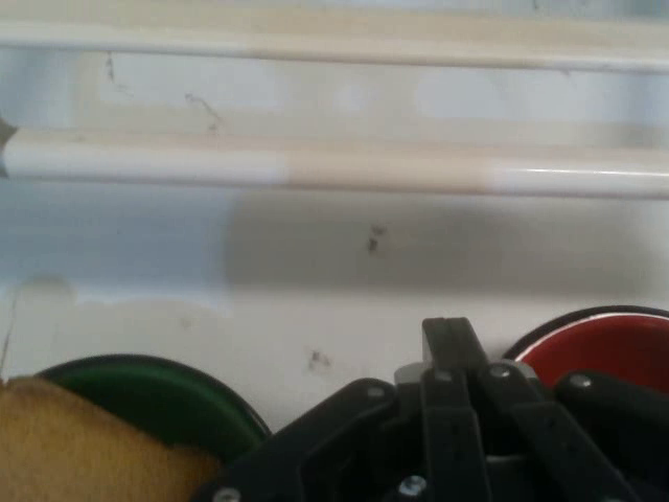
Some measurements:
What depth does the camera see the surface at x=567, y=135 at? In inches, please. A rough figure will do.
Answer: Estimated at 15 in.
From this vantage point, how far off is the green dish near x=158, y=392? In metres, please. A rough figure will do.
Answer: Somewhere near 0.24 m.
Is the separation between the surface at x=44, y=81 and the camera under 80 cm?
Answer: yes
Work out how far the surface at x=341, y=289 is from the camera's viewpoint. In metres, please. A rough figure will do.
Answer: About 0.33 m.
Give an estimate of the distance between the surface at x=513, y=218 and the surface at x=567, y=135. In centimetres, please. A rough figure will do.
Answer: Roughly 6 cm in a straight line.
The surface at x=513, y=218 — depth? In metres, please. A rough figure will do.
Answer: The camera is 0.35 m from the surface at x=513, y=218.
